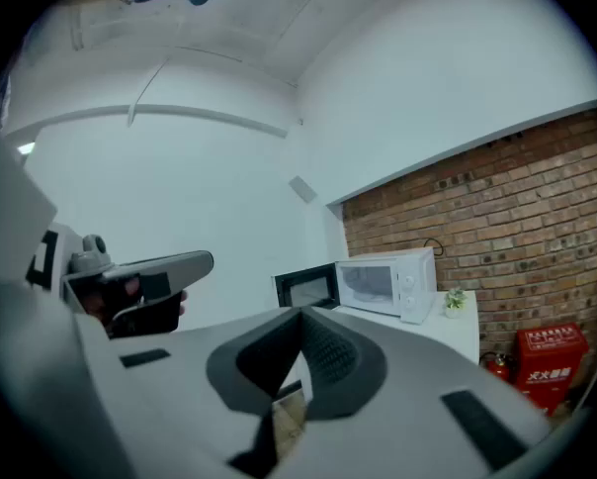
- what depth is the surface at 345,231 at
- 115.1 cm
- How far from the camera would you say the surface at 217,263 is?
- 78.7 cm
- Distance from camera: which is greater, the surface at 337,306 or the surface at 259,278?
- The surface at 259,278
